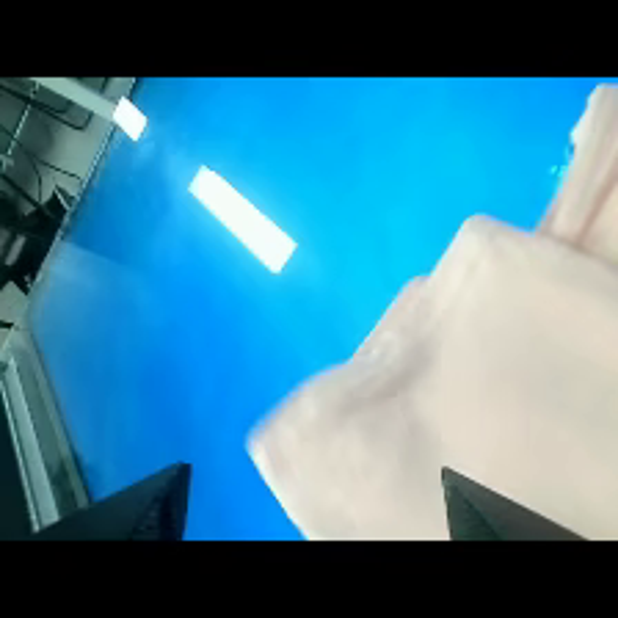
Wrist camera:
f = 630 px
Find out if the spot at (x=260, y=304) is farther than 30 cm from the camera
Yes.

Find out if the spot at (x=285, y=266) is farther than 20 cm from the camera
Yes.

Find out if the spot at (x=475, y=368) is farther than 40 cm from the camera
No.

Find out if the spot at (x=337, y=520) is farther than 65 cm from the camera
No.

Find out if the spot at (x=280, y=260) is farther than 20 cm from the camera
Yes.

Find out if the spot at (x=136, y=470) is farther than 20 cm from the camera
Yes.

